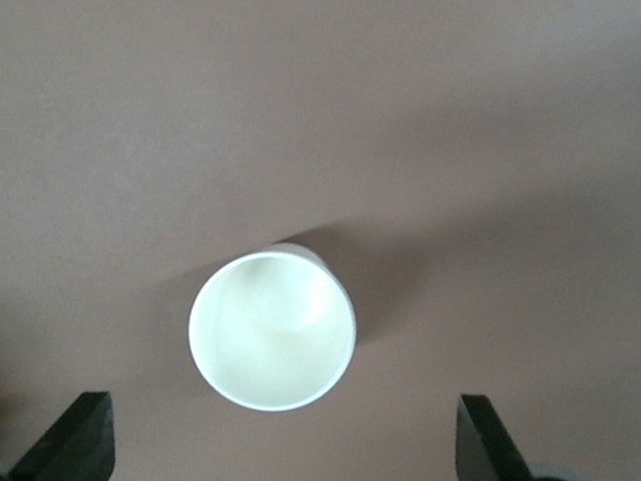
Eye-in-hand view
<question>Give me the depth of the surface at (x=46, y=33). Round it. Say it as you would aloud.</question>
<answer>thirteen inches</answer>
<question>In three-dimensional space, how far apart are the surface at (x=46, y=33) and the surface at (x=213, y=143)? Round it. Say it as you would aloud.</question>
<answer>five inches</answer>
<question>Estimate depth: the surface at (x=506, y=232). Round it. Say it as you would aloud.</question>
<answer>fourteen inches</answer>
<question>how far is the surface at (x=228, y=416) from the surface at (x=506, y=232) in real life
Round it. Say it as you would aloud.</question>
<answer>eight inches</answer>
